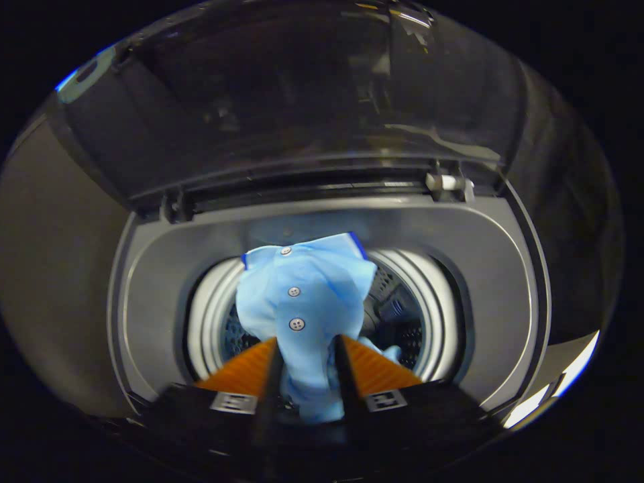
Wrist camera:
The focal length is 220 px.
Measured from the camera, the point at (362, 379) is 83 millimetres away.
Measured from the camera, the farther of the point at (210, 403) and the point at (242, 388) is the point at (242, 388).
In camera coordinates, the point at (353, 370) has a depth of 93 millimetres.
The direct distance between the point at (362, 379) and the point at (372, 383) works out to 6 millimetres.
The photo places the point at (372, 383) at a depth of 79 millimetres.
